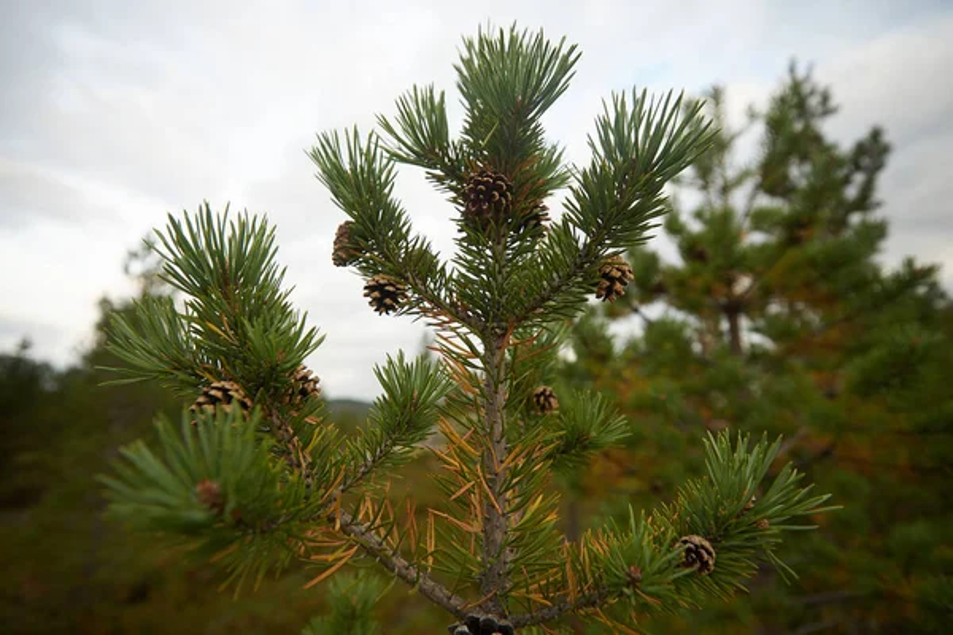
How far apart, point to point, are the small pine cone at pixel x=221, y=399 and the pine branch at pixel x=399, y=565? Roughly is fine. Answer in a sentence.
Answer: The vector from the small pine cone at pixel x=221, y=399 to the pine branch at pixel x=399, y=565 has a length of 18 cm.
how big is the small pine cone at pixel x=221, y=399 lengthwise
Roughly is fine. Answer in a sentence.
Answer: At its longest, the small pine cone at pixel x=221, y=399 measures roughly 4 cm.
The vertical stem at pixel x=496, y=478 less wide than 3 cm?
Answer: Yes
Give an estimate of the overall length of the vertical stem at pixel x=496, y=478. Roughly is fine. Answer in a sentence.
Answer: Measured end to end, the vertical stem at pixel x=496, y=478 is approximately 24 cm.
